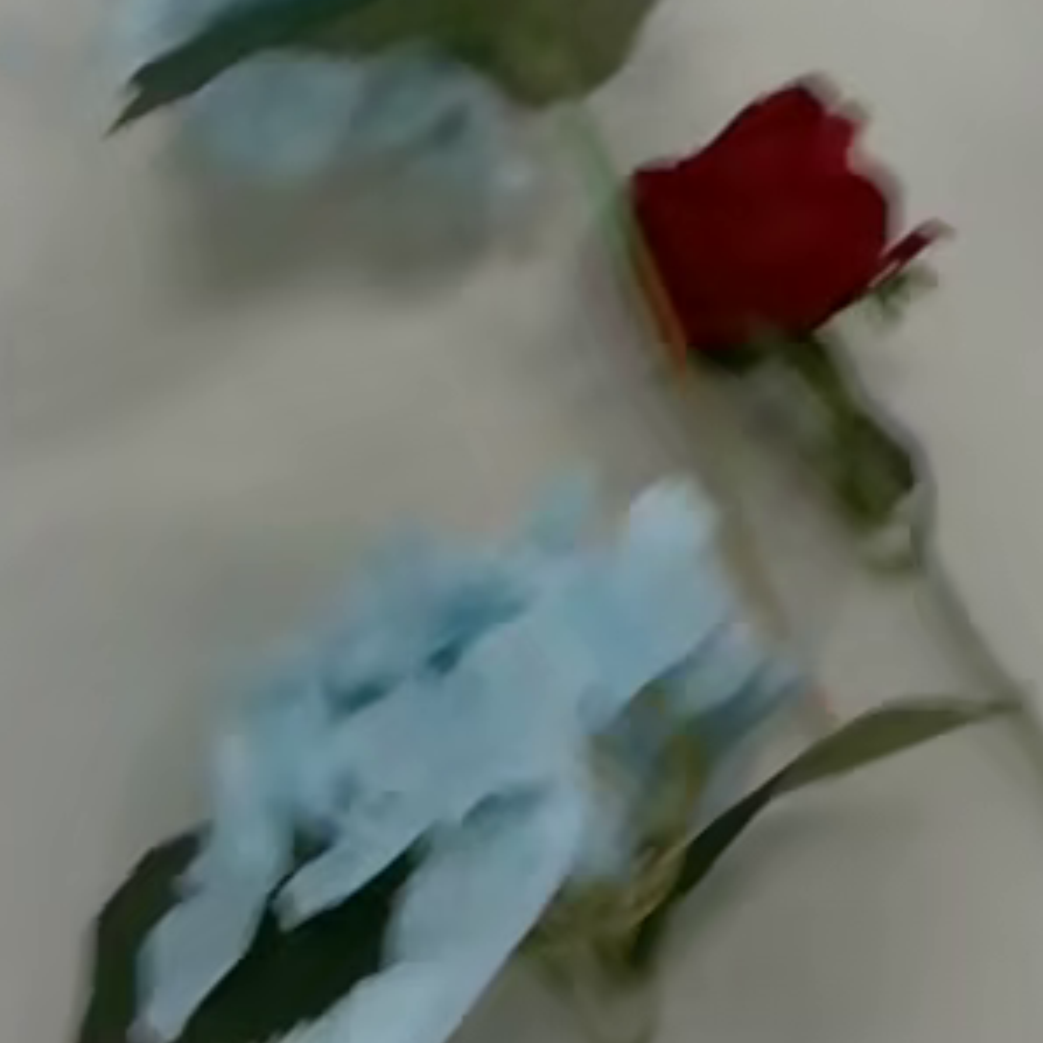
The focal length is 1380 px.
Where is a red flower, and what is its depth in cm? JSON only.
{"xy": [785, 218], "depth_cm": 37.2}
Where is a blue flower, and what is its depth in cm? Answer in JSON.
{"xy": [533, 715], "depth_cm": 23.5}
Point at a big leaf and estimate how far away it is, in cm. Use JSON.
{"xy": [908, 726], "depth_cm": 39.4}
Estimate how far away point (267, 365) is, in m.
0.337
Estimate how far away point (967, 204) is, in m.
0.511
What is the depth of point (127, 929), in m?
0.273
